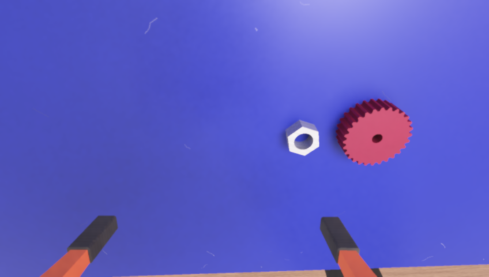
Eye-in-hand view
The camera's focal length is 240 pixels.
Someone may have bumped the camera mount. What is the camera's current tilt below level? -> 59 degrees
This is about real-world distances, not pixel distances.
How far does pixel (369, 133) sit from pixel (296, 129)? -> 45 millimeters
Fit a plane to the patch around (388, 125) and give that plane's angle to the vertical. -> 90 degrees
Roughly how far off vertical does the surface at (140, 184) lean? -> 90 degrees
